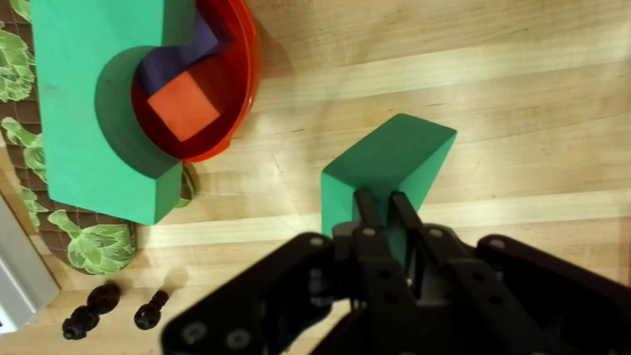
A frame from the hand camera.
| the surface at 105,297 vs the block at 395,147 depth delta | 214 mm |
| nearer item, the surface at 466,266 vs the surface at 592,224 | the surface at 466,266 |
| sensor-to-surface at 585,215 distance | 316 mm |
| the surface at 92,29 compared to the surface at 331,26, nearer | the surface at 92,29 |
